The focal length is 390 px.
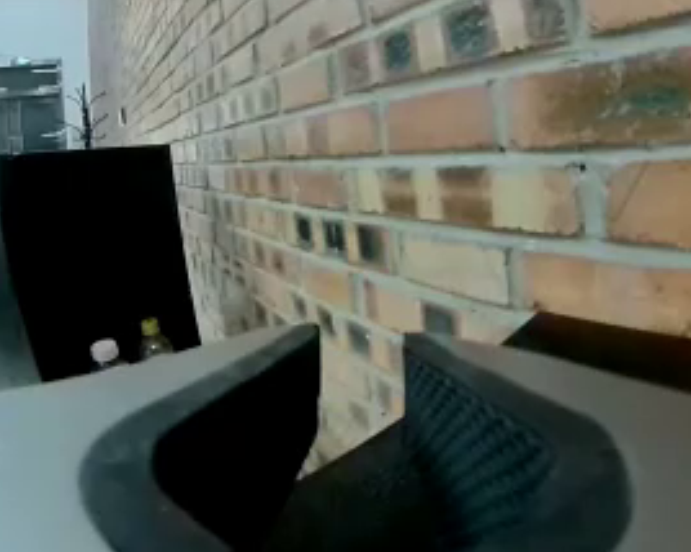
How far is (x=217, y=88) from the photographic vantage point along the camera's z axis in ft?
2.062

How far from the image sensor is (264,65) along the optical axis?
472 millimetres

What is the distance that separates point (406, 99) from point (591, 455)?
0.296m

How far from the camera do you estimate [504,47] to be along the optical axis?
8.41 inches

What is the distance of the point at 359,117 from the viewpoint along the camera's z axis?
13.89 inches

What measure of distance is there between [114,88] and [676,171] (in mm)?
2704

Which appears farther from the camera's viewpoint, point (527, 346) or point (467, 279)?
point (467, 279)

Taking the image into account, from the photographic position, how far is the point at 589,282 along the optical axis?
23.4 cm

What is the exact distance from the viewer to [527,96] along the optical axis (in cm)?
21.7

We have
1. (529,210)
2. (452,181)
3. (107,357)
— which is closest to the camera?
(529,210)

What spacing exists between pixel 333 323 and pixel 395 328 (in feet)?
0.401

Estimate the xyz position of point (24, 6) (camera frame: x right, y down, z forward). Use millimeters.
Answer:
(-2748, -1967, 2128)

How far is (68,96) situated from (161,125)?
263.6 cm

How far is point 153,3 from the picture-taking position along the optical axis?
3.075 feet

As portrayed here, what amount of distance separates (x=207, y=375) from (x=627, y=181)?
228mm

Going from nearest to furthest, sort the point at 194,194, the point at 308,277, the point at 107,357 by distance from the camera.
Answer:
the point at 308,277 → the point at 107,357 → the point at 194,194

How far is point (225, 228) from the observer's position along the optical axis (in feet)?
2.546

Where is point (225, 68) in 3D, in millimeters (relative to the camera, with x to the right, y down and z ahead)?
(-214, -345, 583)

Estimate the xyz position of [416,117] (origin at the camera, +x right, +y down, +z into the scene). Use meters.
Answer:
(0.060, -0.128, 0.297)

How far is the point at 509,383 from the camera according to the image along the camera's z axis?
0.092 metres

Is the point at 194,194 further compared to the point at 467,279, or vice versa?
the point at 194,194

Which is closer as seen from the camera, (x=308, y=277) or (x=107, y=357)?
(x=308, y=277)

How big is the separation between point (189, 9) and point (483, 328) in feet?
2.751
